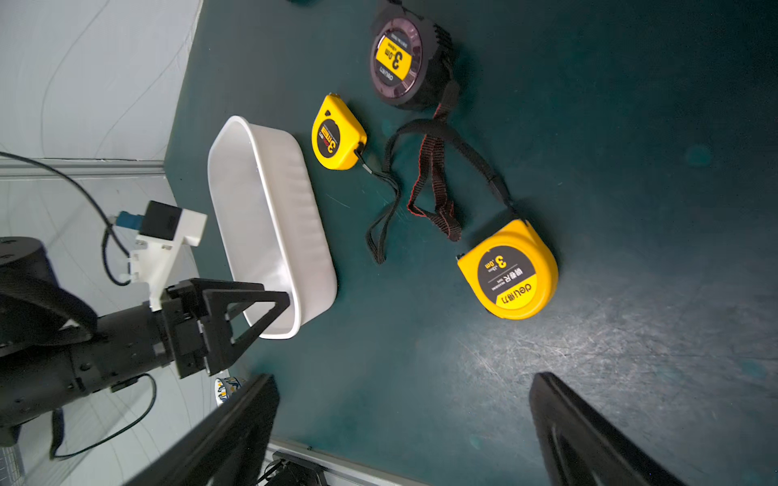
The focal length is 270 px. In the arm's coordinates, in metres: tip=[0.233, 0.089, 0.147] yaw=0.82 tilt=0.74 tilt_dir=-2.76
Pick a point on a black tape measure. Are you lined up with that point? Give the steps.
Black tape measure: at (411, 53)
Where the gripper would land if lowered vertically: (506, 295)
Offset right in the picture: about -0.071 m
Offset up in the picture: about 0.150 m
Picture right, in the arm's axes = (cos(yaw), sin(yaw)) = (cos(0.82), sin(0.82)) = (0.682, 0.731)
Picture up, in the arm's axes = (-sin(yaw), cos(yaw)) = (-0.731, 0.682)
Move = offset right * picture right + offset up * picture up = -0.071 * (0.682, 0.731) + 0.150 * (-0.731, 0.682) = (-0.158, 0.050) m
Goal = tip + move = (0.233, 0.089) + (-0.158, 0.050) = (0.075, 0.139) m
Distance to move = sqrt((-0.158)^2 + 0.050^2) = 0.166 m
Lined up (within 0.02 m)? 0.166 >= 0.02, so no
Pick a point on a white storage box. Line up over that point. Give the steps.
White storage box: at (285, 237)
Where the gripper would land if lowered vertically: (506, 295)
Offset right in the picture: about -0.221 m
Offset up in the picture: about 0.014 m
Picture right, in the arm's axes = (cos(yaw), sin(yaw)) = (cos(0.82), sin(0.82)) = (0.682, 0.731)
Picture up, in the arm's axes = (-sin(yaw), cos(yaw)) = (-0.731, 0.682)
Move = offset right * picture right + offset up * picture up = -0.221 * (0.682, 0.731) + 0.014 * (-0.731, 0.682) = (-0.161, -0.152) m
Goal = tip + move = (0.233, 0.089) + (-0.161, -0.152) = (0.072, -0.063) m
Distance to move = sqrt((-0.161)^2 + (-0.152)^2) = 0.221 m
Lined up to begin with (within 0.02 m)? 0.221 >= 0.02, so no
